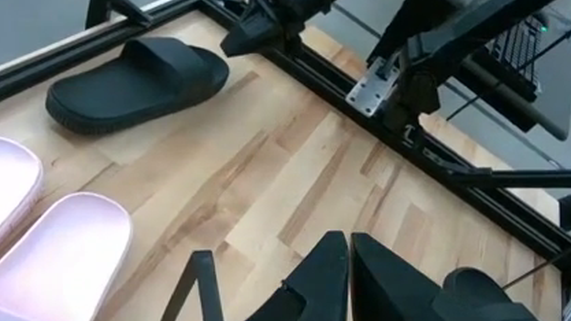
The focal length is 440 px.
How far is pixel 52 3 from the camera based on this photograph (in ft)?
6.05

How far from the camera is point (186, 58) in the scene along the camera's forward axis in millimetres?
555

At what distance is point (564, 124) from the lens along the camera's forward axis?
33.96 inches

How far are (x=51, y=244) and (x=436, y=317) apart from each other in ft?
1.28

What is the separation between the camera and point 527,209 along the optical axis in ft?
2.34

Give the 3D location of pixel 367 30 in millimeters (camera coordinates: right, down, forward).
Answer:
(495, -774, 2651)

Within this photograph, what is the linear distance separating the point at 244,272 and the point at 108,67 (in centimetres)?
28.6

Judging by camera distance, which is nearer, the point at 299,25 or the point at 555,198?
the point at 299,25

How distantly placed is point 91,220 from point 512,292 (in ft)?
1.82

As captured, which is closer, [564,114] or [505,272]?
[505,272]

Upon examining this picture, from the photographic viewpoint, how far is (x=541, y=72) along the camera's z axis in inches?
38.45

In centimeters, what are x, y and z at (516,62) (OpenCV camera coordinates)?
(47.7, -20.2, 89.0)

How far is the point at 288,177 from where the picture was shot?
0.58m

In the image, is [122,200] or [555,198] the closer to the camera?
[122,200]

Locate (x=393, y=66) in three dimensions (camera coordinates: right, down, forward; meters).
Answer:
(0.203, -0.175, 0.822)

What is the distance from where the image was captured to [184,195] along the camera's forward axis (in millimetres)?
498

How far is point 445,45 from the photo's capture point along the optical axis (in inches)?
23.02

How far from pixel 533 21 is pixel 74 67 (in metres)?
1.09

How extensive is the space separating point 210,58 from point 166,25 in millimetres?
111

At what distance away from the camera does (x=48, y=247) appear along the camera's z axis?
379mm

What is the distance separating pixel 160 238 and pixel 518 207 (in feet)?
1.88
